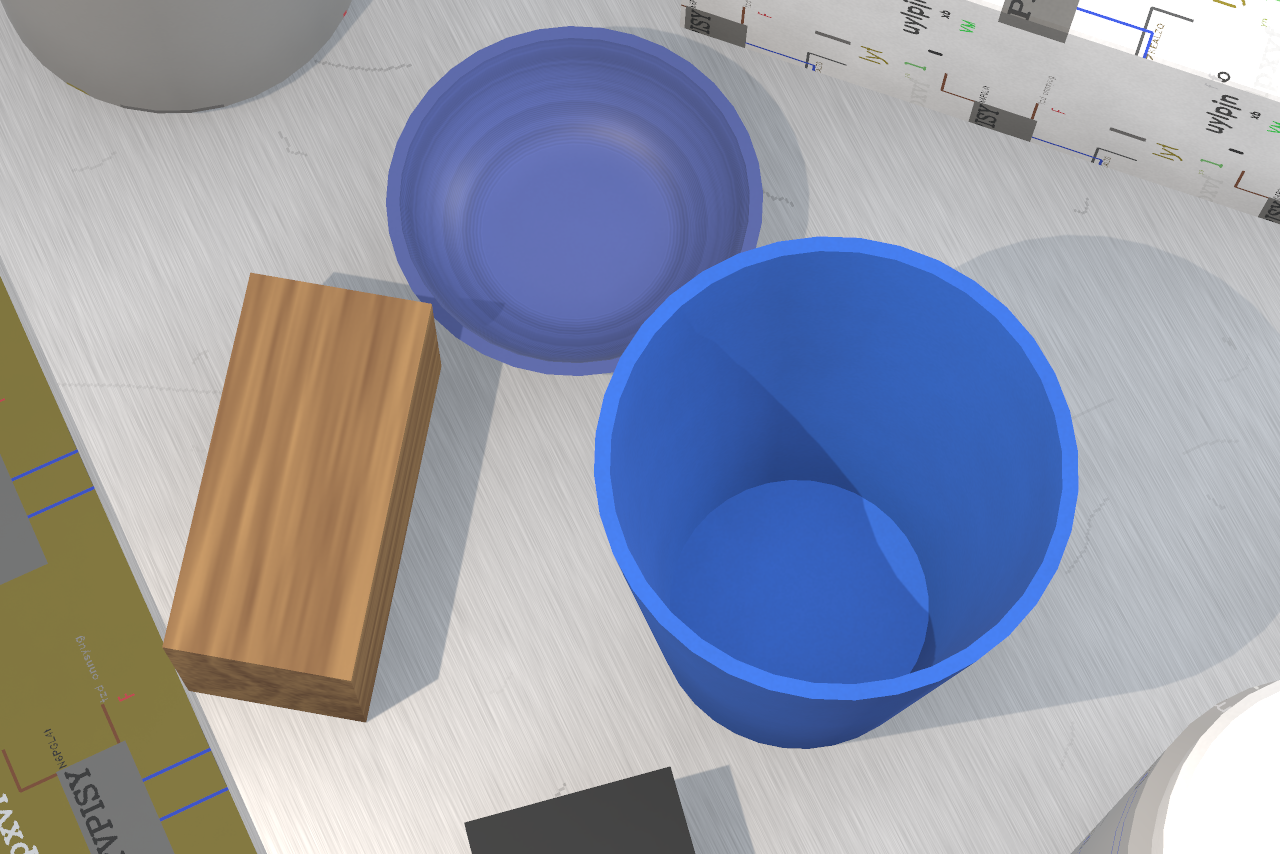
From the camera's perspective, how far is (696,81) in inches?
26.02

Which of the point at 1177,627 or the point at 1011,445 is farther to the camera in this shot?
the point at 1177,627

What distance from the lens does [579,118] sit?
677mm

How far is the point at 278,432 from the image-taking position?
0.616 m

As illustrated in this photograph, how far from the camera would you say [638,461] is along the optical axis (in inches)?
22.76

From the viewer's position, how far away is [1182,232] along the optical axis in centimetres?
67.7

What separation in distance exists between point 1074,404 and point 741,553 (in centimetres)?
8.5

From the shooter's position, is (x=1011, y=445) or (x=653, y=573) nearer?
(x=1011, y=445)

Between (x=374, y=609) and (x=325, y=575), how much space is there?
0.017 meters

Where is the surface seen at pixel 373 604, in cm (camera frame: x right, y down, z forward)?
(-5.6, 3.7, 61.5)

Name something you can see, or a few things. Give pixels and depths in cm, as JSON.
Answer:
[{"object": "block", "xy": [305, 498], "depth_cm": 61.2}, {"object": "cup", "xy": [832, 483], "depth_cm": 65.2}]

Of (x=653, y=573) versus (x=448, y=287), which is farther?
(x=448, y=287)

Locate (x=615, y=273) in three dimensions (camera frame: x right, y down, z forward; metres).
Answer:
(-0.006, -0.035, 0.668)

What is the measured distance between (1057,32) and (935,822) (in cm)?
17.3

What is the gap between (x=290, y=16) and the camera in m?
0.655

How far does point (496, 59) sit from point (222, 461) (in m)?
0.117

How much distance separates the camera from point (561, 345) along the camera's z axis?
65.7 centimetres

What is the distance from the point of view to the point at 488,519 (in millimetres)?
653
